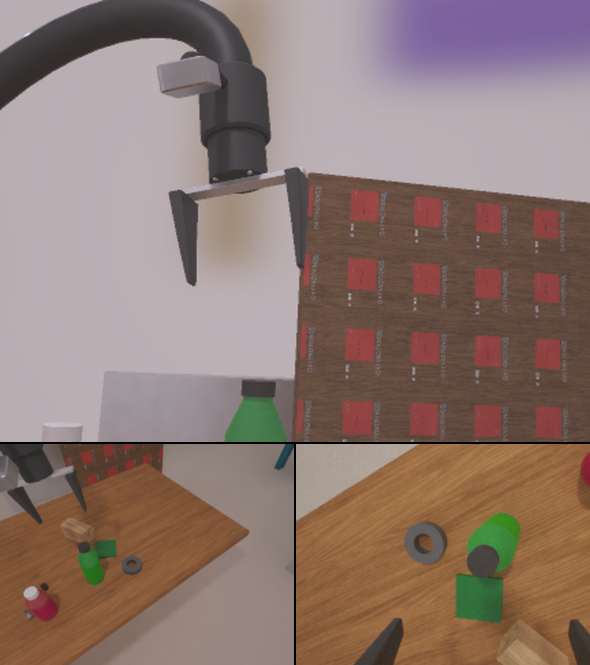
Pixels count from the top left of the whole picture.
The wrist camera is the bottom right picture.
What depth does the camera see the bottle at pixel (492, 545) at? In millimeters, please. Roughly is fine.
263 millimeters
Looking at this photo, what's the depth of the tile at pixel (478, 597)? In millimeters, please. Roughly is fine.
424 millimeters
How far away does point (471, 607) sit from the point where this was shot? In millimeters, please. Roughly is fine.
433 millimeters
